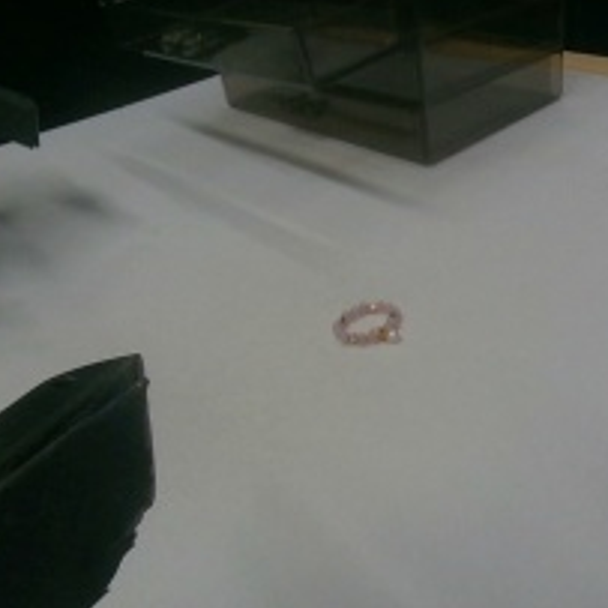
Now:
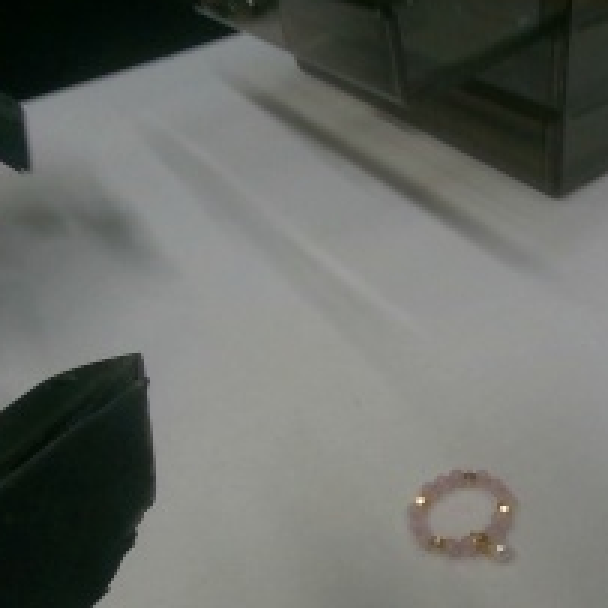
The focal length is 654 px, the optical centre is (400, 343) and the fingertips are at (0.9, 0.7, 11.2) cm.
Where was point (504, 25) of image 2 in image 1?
[376, 45]
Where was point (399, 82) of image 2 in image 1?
[309, 74]
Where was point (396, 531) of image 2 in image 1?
[328, 339]
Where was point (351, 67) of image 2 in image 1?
[274, 73]
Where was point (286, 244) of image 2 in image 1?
[234, 210]
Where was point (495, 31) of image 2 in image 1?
[370, 48]
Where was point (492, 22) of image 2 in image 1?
[367, 44]
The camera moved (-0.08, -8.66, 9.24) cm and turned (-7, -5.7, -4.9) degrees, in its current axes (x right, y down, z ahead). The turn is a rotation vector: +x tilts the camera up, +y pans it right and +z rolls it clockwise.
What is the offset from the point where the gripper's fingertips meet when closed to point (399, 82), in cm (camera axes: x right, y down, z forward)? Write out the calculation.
Match in image 1: (309, 74)
Lens distortion: small
With the camera's turn undone = (309, 74) rotated by (7, 5.7, 4.9) degrees = (399, -27)
Disparity in y = -27 - 82 = -109 px
Pixels from centre = -27 - 343 = -370 px
Depth = (focal length * move down - pixels from centre * move ahead) / disparity = (654 * (-8.66) - (-370) * 9.24) / (-109) = (-5663.64 - (-3418.8)) / (-109) = -2244.84 / (-109) = 20.6 cm
Right of the camera = (x - centre x) * depth / focal length = (399 - 400) * 20.6 / 654 = 0.0 cm
Down from the camera = (y - centre y) * depth / focal length = (82 - 343) * 20.6 / 654 = -8.2 cm
Offset = (right, down, depth) - fingertips = (0.0, -8.2, 20.6) - (0.9, 0.7, 11.2) = (-0.9, -8.9, 9.4) cm
Between the fingers? no
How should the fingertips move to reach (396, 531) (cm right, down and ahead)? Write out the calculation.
Match in image 1: (328, 339)
Lens distortion: small
With the camera's turn undone = (328, 339) rotated by (7, 5.7, 4.9) degrees = (397, 256)
Disparity in y = 256 - 531 = -275 px
Pixels from centre = 256 - 343 = -87 px
Depth = (focal length * move down - pixels from centre * move ahead) / disparity = (654 * (-8.66) - (-87) * 9.24) / (-275) = (-5663.64 - (-803.88)) / (-275) = -4859.76 / (-275) = 17.7 cm
Right of the camera = (x - centre x) * depth / focal length = (396 - 400) * 17.7 / 654 = -0.1 cm
Down from the camera = (y - centre y) * depth / focal length = (531 - 343) * 17.7 / 654 = 5.1 cm
Offset = (right, down, depth) - fingertips = (-0.1, 5.1, 17.7) - (0.9, 0.7, 11.2) = (-1.0, 4.4, 6.5) cm
Between the fingers? no
